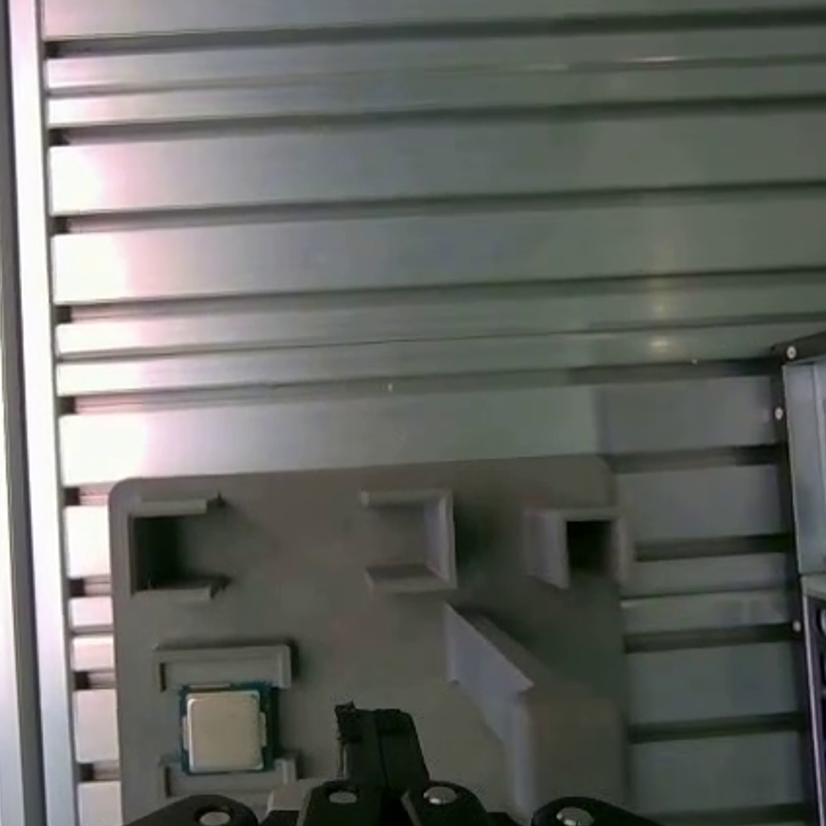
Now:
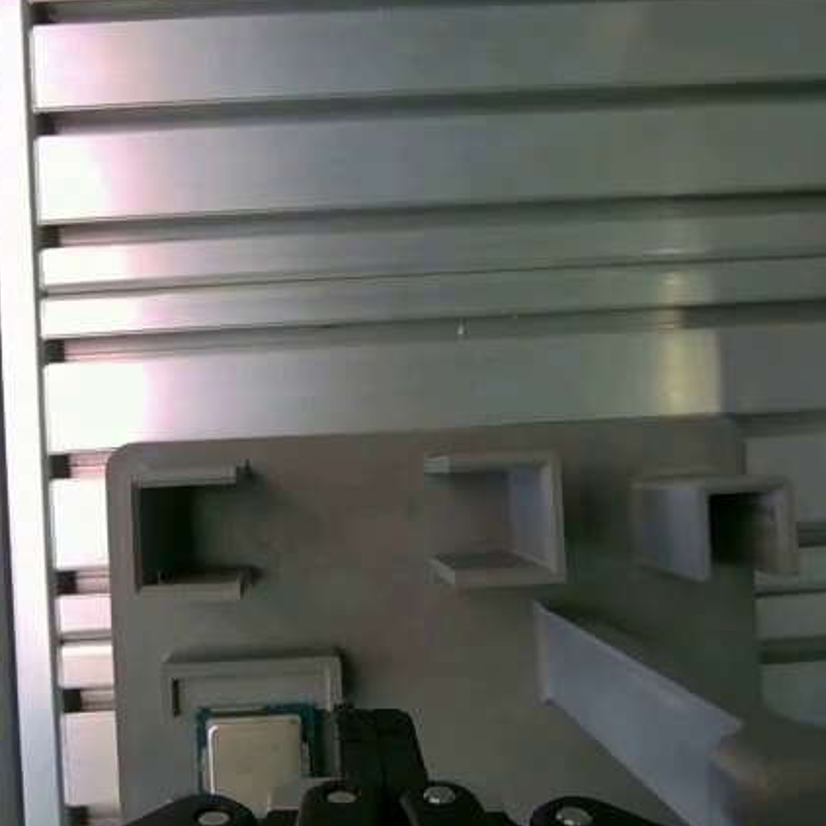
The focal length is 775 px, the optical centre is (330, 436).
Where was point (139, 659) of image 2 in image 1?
[134, 648]
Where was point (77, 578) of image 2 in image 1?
[85, 584]
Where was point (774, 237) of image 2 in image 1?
[641, 312]
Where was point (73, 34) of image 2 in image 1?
[84, 153]
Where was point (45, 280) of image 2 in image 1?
[60, 348]
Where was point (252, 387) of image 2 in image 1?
[224, 434]
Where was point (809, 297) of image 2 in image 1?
[669, 361]
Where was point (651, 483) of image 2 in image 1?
[535, 511]
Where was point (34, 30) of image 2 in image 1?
[51, 150]
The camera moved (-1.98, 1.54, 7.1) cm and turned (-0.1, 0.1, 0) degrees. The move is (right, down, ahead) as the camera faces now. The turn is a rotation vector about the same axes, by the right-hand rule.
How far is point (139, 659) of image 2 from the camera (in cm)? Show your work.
Match in image 1: (134, 648)
Lens distortion: small
Without the rotation = (134, 648) rotated by (0.1, -0.1, 0) degrees = (133, 647)
Disparity in y = 647 - 659 = -12 px
Pixels from centre = 647 - 436 = 211 px
Depth = (focal length · move down - pixels from centre · move ahead) / disparity = (775 · 1.54 - 211 · 7.1) / (-12) = (1193.5 - 1498.1) / (-12) = -304.6 / (-12) = 25.4 cm
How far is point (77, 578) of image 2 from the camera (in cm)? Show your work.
Match in image 1: (85, 584)
Lens distortion: small
Without the rotation = (85, 584) rotated by (0.1, -0.1, 0) degrees = (84, 583)
Disparity in x = 84 - 77 = 7 px, too small to triangulate
Estimated depth ≈ 26.7 cm
